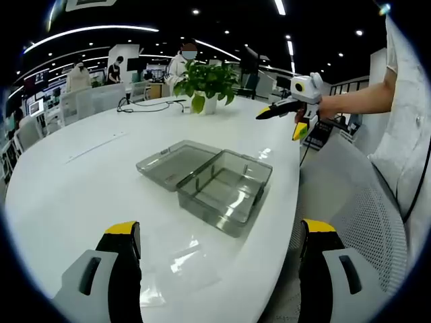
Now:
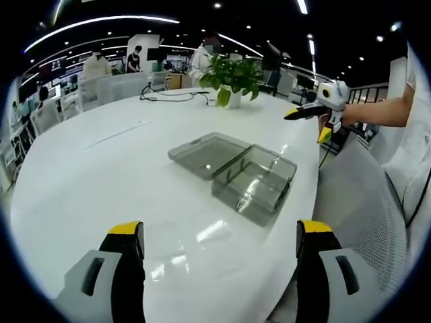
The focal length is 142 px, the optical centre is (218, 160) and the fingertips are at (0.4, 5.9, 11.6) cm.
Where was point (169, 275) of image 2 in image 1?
[145, 289]
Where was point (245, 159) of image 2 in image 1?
[215, 166]
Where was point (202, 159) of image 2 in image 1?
[170, 170]
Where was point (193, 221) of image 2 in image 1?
[162, 234]
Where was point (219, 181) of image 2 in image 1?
[185, 192]
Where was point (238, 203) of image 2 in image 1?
[207, 214]
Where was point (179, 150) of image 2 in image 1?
[148, 161]
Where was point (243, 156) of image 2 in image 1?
[213, 163]
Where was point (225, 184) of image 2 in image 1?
[192, 195]
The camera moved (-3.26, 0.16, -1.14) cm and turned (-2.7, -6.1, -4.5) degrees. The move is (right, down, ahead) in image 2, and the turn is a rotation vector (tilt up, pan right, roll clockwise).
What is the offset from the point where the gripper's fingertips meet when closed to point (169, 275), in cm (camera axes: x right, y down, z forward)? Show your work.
In image 1: (145, 289)
Lens distortion: too large to triangulate
Depth by eye ≈ 12.5 cm
Right of the camera ≈ -6.0 cm
Down from the camera ≈ 14.2 cm
Offset = (right, down, depth) - fingertips = (-6.0, 14.2, 12.5) - (0.4, 5.9, 11.6) = (-6.4, 8.3, 0.9) cm
Would the fingertips close on that exact spot? no
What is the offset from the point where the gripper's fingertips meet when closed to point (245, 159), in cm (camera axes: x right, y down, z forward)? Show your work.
In image 1: (215, 166)
Lens distortion: small
Corrected for the turn = (215, 166) rotated by (2.7, 6.1, 4.5) degrees = (230, 160)
Disparity in x = 230 - 245 = -15 px
Pixels from centre = 230 - 218 = 12 px
Depth = (focal length × move right - pixels from centre × move ahead) / disparity = (142 × (-3.26) - 12 × (-1.14)) / (-15) = (-462.92 - (-13.68)) / (-15) = -449.24 / (-15) = 29.9 cm
Right of the camera = (x - centre x) × depth / focal length = (245 - 218) × 29.9 / 142 = 5.7 cm
Down from the camera = (y - centre y) × depth / focal length = (159 - 160) × 29.9 / 142 = -0.2 cm
Offset = (right, down, depth) - fingertips = (5.7, -0.2, 29.9) - (0.4, 5.9, 11.6) = (5.3, -6.1, 18.3) cm
Would the fingertips close on that exact spot? no
